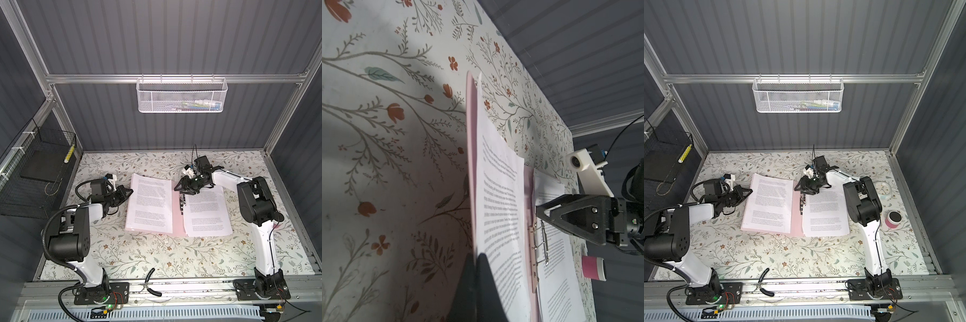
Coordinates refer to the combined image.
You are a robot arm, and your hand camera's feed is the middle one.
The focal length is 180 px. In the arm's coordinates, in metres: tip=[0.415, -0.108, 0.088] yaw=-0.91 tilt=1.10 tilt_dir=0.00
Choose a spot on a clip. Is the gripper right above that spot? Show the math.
Clip: at (542, 245)
Spot straight below the gripper: (400, 253)
Error right in the picture ≈ 0.263 m
Error up in the picture ≈ -0.015 m (as if seen from straight overhead; perspective puts the point's pixel above the landing spot)
Picture right, in the arm's axes = (cos(yaw), sin(yaw)) = (cos(-0.91), sin(-0.91)) = (0.614, -0.790)
Picture up, in the arm's axes = (-sin(yaw), cos(yaw)) = (0.790, 0.614)
Move = error right × picture right + error up × picture up = 0.263 × (0.614, -0.790) + (-0.015) × (0.790, 0.614) = (0.150, -0.217) m
Target = tip + move = (0.415, -0.108) + (0.150, -0.217) = (0.565, -0.325) m
Length of the move = √(0.150² + (-0.217)²) = 0.264 m
Lined up (within 0.02 m)? 0.264 ≥ 0.02, so no
